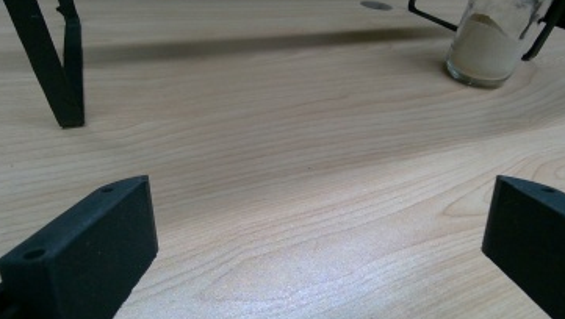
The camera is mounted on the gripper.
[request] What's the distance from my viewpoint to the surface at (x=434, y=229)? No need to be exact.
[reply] approximately 13 cm
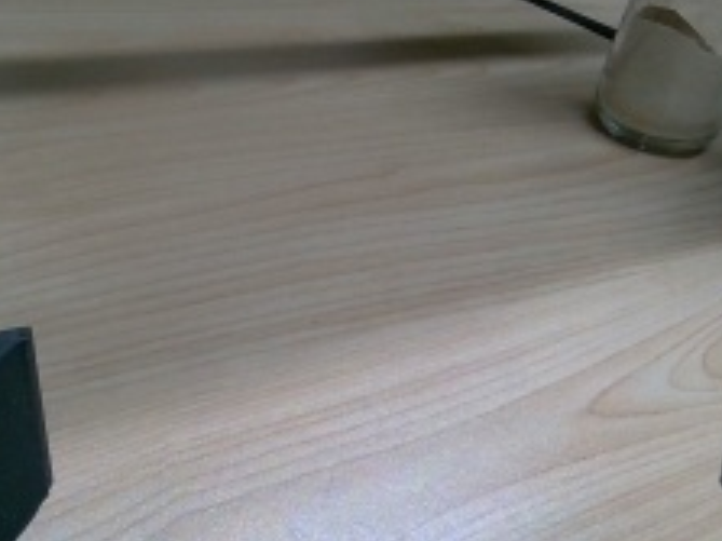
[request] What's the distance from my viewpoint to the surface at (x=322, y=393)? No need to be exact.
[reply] approximately 13 cm
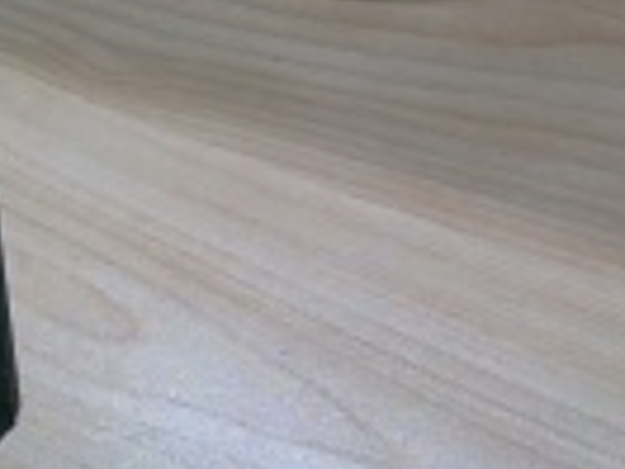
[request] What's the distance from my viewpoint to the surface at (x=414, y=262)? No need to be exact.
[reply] approximately 18 cm
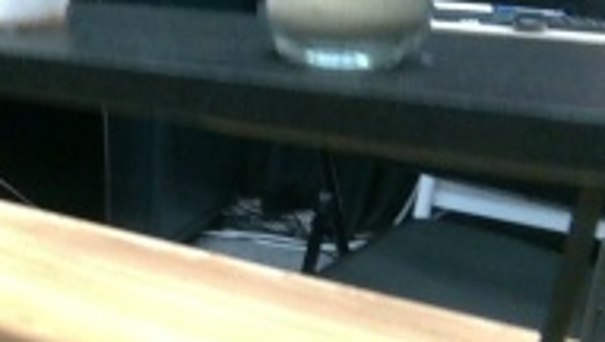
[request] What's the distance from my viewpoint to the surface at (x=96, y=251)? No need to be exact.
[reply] approximately 41 cm
